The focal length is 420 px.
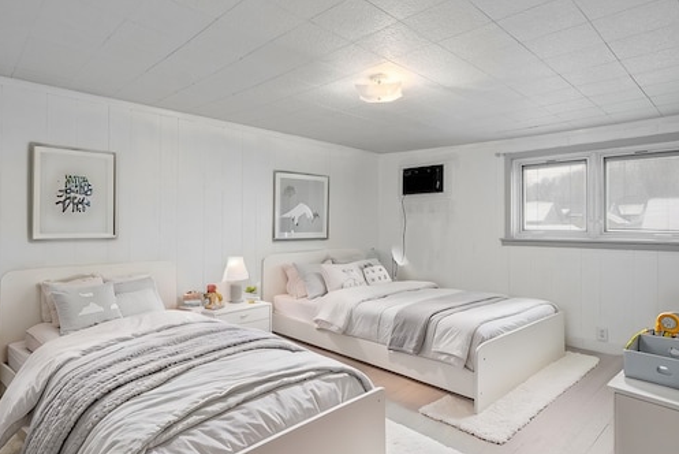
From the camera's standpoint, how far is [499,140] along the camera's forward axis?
495 centimetres

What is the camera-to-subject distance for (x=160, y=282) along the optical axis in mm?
3833

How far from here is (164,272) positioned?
3.86 meters

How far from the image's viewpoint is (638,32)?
221 centimetres

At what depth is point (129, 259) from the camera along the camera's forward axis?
12.0 feet

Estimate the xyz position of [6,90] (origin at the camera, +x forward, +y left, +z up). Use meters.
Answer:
(3.00, 2.48, 1.01)

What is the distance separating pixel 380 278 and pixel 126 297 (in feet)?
9.48

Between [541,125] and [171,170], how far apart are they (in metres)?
3.69

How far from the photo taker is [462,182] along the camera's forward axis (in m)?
5.31

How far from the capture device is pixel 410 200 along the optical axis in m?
5.83

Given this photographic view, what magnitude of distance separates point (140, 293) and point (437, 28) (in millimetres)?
2909

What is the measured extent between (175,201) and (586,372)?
4068mm

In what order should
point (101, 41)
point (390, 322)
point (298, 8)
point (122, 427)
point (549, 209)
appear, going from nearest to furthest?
point (122, 427), point (298, 8), point (101, 41), point (390, 322), point (549, 209)

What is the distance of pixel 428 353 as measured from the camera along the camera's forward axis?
11.0 ft

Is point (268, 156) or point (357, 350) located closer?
point (357, 350)

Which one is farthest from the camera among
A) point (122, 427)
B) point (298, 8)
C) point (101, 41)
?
point (101, 41)

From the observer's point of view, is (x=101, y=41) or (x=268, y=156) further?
(x=268, y=156)

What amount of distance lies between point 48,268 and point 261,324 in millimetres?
1904

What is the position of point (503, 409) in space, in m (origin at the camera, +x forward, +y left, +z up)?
(3.03, -1.16, -1.29)

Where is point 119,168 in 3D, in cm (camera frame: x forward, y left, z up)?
(360, 193, 51)

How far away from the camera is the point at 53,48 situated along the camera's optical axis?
96.9 inches

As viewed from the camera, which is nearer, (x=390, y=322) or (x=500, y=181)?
(x=390, y=322)

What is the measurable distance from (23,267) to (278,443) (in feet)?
8.65
